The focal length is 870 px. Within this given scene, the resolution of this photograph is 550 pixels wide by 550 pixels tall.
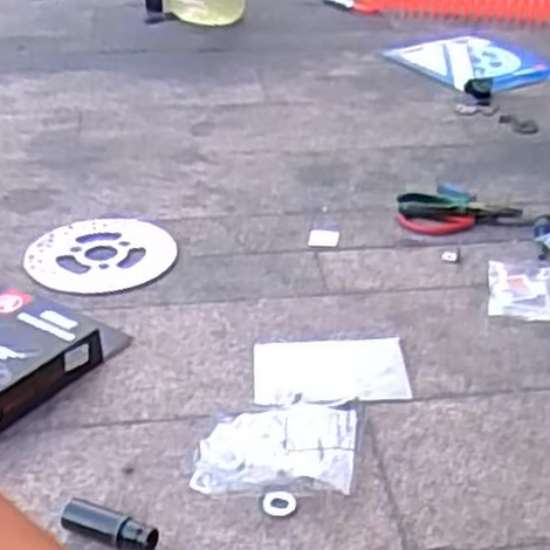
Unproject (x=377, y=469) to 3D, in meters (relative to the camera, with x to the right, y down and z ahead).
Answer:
(0.089, 0.168, 0.740)

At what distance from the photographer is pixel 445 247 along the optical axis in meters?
1.080

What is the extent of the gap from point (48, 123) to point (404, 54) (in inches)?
27.77

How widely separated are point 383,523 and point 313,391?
0.174 m

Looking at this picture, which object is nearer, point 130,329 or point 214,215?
point 130,329

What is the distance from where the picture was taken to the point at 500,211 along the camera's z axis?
1.135m

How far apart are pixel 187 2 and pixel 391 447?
1.229 m

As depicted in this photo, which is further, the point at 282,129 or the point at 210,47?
the point at 210,47

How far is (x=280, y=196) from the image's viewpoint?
3.859 ft

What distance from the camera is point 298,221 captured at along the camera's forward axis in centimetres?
112.1

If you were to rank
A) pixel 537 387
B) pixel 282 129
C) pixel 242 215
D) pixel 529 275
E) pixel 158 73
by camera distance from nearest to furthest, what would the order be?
pixel 537 387 → pixel 529 275 → pixel 242 215 → pixel 282 129 → pixel 158 73

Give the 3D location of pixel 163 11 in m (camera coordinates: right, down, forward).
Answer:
(-0.207, -0.489, 1.804)

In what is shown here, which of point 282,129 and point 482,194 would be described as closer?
point 482,194

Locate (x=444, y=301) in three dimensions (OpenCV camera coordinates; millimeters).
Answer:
(188, 30, 973)

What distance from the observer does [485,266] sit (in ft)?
3.369

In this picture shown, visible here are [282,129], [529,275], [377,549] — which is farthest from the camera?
[282,129]

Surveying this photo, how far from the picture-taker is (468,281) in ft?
3.299

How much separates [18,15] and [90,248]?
995 millimetres

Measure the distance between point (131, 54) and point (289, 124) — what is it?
439 mm

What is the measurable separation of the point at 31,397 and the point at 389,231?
50.1 centimetres

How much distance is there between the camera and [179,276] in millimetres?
1009

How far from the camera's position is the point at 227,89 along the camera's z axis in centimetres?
148.8

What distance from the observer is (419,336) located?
2.992ft
